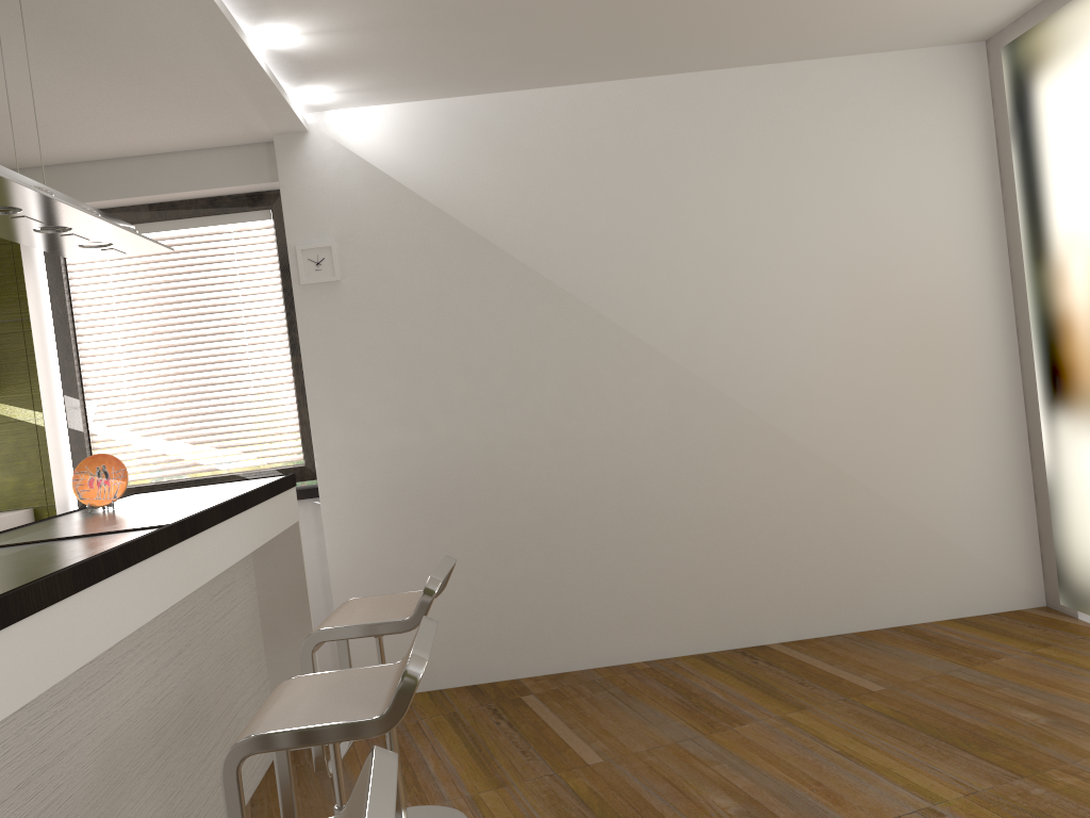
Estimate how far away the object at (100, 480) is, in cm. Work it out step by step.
Edge pixels: (71, 481), (128, 481)
Physical span ≈ 19.1 cm
Span in pixels = 128 − 71 = 57 px
Focal length ≈ 940 px
Depth = focal length × physical span ÷ span in pixels = 940 × 19.1 ÷ 57 = 315.0 cm
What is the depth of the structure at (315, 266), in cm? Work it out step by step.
Edge pixels: (298, 265), (338, 260)
Physical span ≈ 19.1 cm
Span in pixels = √((338 − 298)² + (265 − 260)²) = 40 px
Depth = focal length × physical span ÷ span in pixels = 940 × 19.1 ÷ 40 = 448.9 cm
